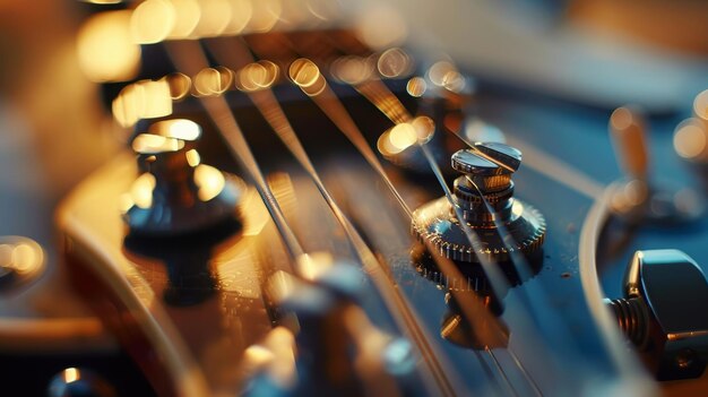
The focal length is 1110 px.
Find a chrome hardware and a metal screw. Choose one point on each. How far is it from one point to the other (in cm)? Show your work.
Chrome hardware: pixel (475, 210), depth ≈ 13.1 cm
Metal screw: pixel (488, 165), depth ≈ 12.9 cm
Offset across the image ≈ 0.5 cm
Depth offset = 13.1 − 12.9 = 0.2 cm
Total distance = √(offset across the image² + depth offset²) = √(0.5² + 0.2²) = 0.5 cm
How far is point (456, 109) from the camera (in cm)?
16.5
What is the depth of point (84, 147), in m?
0.193
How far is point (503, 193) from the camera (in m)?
0.132
